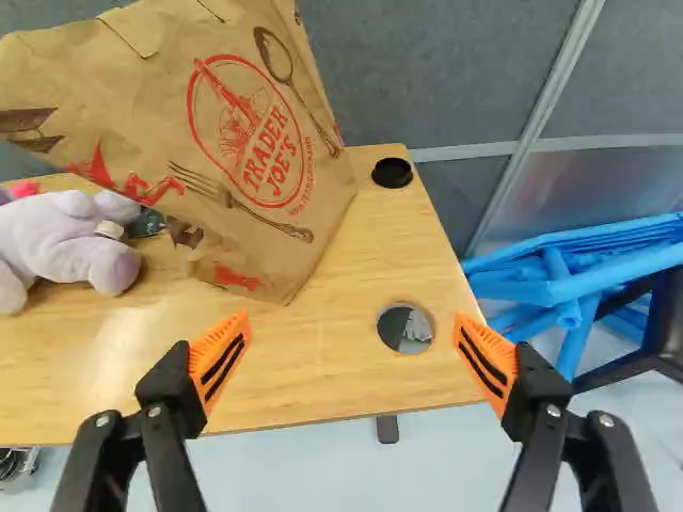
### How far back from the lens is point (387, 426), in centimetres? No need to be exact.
82 centimetres.

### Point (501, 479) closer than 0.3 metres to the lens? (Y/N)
N.

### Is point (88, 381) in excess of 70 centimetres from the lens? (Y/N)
N.

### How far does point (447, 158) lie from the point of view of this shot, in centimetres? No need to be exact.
75 centimetres.

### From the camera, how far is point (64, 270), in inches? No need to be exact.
14 inches.

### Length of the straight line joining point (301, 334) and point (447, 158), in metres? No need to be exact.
0.67 metres.

